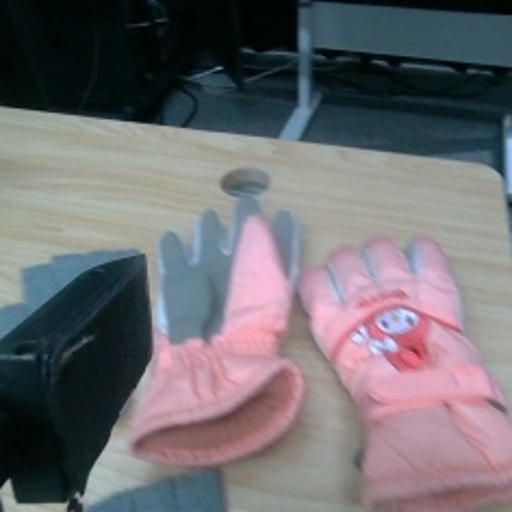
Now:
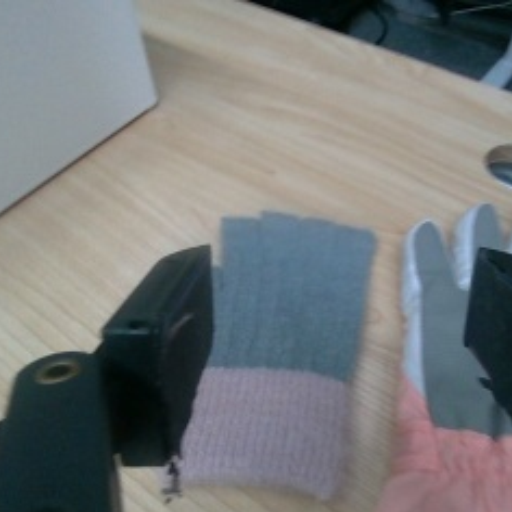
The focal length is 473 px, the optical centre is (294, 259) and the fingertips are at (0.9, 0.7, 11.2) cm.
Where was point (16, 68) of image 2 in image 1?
out of view
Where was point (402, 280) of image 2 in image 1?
[157, 273]
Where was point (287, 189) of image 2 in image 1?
[73, 239]
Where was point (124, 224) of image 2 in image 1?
out of view
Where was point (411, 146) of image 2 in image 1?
[166, 186]
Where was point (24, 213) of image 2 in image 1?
out of view
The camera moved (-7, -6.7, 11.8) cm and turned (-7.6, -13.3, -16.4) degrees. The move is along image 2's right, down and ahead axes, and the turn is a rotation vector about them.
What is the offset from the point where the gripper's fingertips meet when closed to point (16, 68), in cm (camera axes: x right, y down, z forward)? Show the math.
Same point in image 1: out of view, so can't triangulate
Depth by eye ≈ 26.6 cm
Right of the camera ≈ -15.8 cm
Down from the camera ≈ -10.9 cm
From the fingertips = (right, down, depth) - fingertips = (-15.8, -10.9, 26.6) - (0.9, 0.7, 11.2) = (-16.7, -11.6, 15.4) cm
Between the fingers? no
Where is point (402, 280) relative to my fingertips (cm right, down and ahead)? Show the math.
Same point in image 1: (157, 273)
Lens distortion: small
Corrected for the turn = (157, 273) rotated by (7.6, 13.3, 16.4) degrees = (279, 188)
Disparity in x = 279 - 402 = -123 px
Pixels from centre = 279 - 294 = -15 px
Depth = (focal length × move right - pixels from centre × move ahead) / disparity = (473 × (-7) - (-15) × 11.8) / (-123) = (-3311 - (-177)) / (-123) = -3134 / (-123) = 25.5 cm
Right of the camera = (x - centre x) × depth / focal length = (402 - 294) × 25.5 / 473 = 5.8 cm
Down from the camera = (y - centre y) × depth / focal length = (280 - 259) × 25.5 / 473 = 1.1 cm
From the fingertips = (right, down, depth) - fingertips = (5.8, 1.1, 25.5) - (0.9, 0.7, 11.2) = (4.9, 0.4, 14.3) cm
Between the fingers? no
